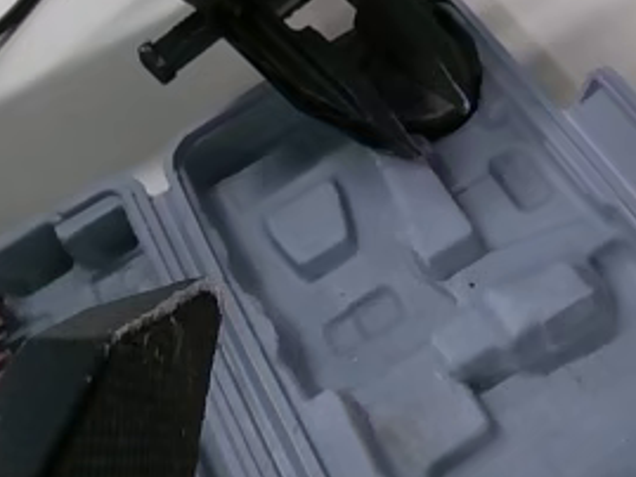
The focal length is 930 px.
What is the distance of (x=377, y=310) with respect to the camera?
0.965 feet

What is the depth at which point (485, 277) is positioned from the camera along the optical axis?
0.28 m

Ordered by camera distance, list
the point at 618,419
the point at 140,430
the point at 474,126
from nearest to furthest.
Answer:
1. the point at 140,430
2. the point at 618,419
3. the point at 474,126

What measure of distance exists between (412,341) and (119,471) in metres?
0.21

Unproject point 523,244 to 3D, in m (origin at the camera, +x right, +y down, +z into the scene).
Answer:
(0.065, 0.002, 0.284)

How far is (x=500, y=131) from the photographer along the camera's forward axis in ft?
1.01

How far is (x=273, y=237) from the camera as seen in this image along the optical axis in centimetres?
32.0

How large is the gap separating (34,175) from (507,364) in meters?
0.21

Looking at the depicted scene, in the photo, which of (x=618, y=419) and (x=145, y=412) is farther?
(x=618, y=419)

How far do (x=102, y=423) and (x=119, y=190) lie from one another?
0.874 feet

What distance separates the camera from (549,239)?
0.28 meters

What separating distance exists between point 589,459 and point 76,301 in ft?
0.61

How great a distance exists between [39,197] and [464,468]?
0.678ft

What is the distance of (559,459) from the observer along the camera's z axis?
9.97 inches

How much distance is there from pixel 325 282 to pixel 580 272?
8.5 cm

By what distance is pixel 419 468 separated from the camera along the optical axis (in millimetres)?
261

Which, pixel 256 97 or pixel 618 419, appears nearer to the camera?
pixel 618 419

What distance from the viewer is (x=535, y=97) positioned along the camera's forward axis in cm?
29.7

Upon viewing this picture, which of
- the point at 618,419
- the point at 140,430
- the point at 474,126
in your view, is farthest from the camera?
the point at 474,126

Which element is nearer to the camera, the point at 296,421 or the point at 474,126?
the point at 296,421

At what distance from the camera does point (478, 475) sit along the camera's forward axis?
0.26m

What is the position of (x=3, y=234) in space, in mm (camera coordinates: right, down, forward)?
(-108, -1, 342)

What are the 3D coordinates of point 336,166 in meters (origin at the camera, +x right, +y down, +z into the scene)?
(0.007, -0.025, 0.326)
